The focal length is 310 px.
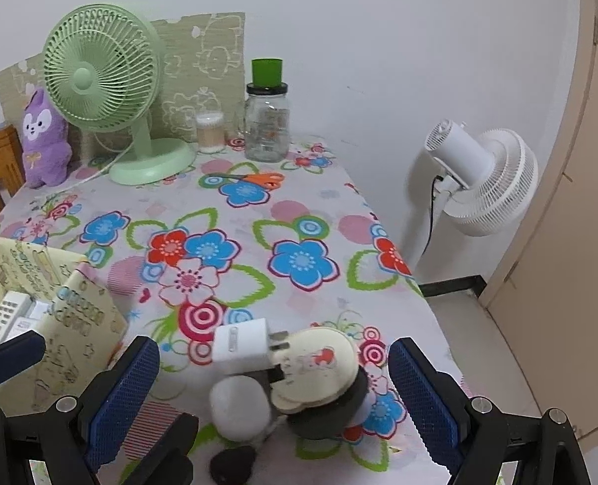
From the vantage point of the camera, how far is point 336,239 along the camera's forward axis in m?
0.385

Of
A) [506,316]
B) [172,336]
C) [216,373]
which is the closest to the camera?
[216,373]

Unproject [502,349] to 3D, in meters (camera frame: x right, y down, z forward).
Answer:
(0.897, 0.446, 1.055)

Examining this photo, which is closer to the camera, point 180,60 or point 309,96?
point 180,60

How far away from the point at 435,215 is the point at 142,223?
63.9 centimetres

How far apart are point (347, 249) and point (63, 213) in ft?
1.505

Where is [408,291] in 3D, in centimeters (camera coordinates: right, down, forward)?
(12.3, 5.4, 32.5)

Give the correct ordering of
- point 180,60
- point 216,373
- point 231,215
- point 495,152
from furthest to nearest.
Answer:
point 495,152 > point 180,60 > point 231,215 > point 216,373

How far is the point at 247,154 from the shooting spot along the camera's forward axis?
538 mm

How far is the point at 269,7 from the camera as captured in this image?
46.9 centimetres

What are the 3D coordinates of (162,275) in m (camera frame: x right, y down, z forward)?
(-0.153, 0.036, 0.318)

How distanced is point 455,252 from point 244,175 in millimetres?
945

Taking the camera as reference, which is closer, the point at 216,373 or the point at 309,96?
the point at 216,373

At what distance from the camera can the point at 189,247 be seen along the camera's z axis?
354 millimetres

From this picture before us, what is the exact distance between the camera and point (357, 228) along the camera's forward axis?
0.406 m

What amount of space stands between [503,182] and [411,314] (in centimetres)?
44.4

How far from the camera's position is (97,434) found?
0.053m

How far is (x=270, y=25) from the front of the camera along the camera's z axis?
496 mm

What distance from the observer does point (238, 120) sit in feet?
2.013

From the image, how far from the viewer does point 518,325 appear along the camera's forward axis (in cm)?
100.8

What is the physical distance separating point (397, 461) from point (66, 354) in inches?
10.56

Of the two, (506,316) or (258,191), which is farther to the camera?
(506,316)

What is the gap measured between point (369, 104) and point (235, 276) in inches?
21.19
